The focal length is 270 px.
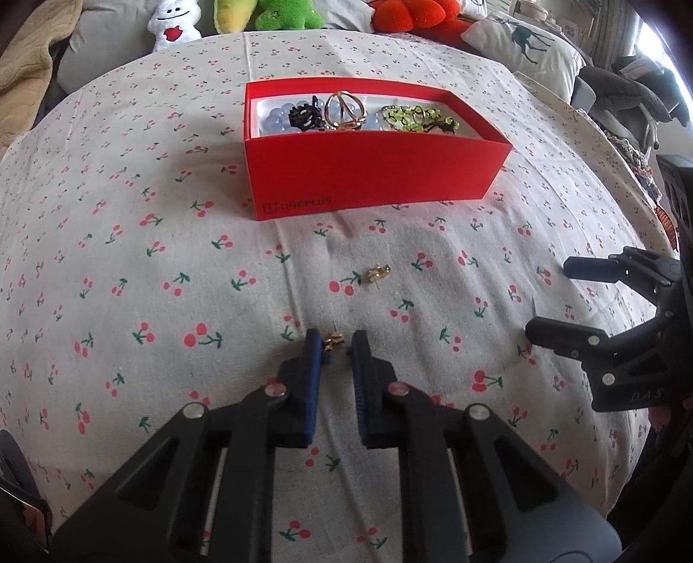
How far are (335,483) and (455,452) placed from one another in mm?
52

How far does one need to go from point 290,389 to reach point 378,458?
0.053m

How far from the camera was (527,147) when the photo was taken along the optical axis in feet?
0.865

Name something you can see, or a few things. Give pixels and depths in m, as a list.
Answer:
- red box [368, 173]: 0.144 m

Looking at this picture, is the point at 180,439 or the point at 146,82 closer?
the point at 180,439

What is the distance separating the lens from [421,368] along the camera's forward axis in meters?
0.116

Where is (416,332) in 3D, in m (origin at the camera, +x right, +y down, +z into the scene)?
(0.040, 0.030, 0.126)

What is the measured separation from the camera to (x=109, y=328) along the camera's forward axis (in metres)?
0.102

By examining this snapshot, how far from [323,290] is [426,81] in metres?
0.403

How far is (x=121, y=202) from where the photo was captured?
14.4cm

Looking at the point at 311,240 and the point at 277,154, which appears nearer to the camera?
the point at 277,154

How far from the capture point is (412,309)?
5.25 inches

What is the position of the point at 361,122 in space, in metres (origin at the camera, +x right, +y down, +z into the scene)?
(0.017, -0.095, 0.148)

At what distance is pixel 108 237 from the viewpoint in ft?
0.419

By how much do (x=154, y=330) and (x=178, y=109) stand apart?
0.241m

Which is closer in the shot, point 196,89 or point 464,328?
point 464,328

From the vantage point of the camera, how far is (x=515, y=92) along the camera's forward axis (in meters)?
0.378

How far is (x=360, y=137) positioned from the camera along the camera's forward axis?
122mm
